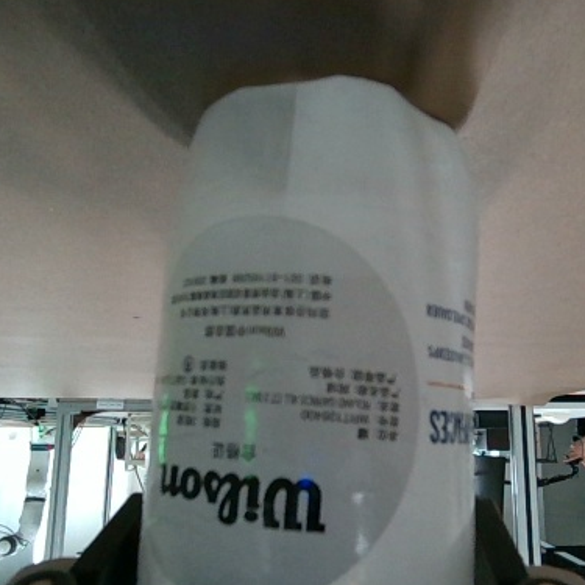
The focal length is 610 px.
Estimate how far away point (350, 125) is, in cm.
11.7
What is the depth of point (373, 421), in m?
0.112
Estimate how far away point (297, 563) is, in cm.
10.7
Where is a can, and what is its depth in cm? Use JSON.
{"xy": [312, 381], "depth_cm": 11.1}
